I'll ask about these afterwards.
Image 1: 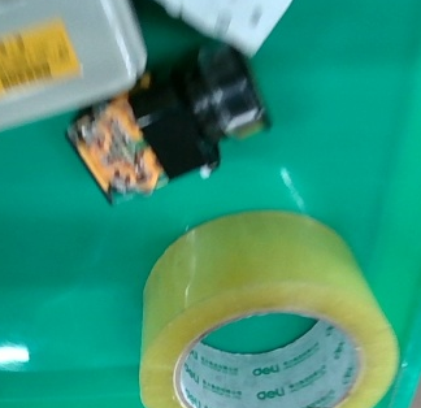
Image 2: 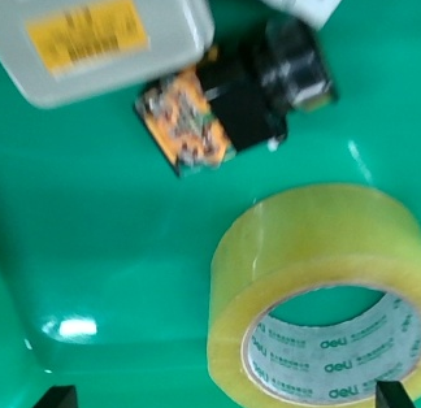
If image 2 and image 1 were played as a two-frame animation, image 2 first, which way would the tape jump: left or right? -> Left
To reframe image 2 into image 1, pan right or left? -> Right
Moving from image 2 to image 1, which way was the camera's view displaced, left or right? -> Right
